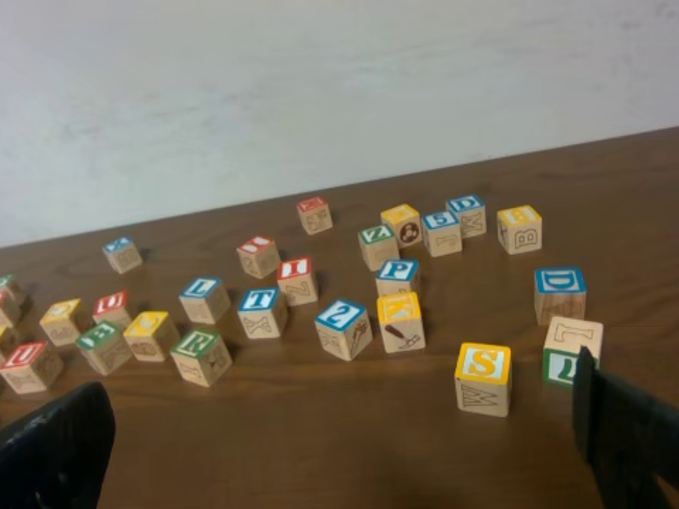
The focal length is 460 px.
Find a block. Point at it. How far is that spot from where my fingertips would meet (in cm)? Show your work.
Where the fingertips would meet: pixel (335, 421), depth ≈ 9.5 cm
Block: pixel (484, 361), depth ≈ 27.7 cm
Forward = object depth - fingertip depth = 27.7 - 9.5 = 18.2 cm
Right of the fingertips ≈ 9.0 cm
Down from the fingertips ≈ 3.1 cm
Total distance = sqrt(forward^2 + right^2 + down^2) = sqrt(18.2^2 + 9.0^2 + 3.1^2) = 20.5 cm
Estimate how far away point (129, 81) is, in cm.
56.9
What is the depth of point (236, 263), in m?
0.507
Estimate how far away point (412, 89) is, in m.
0.560
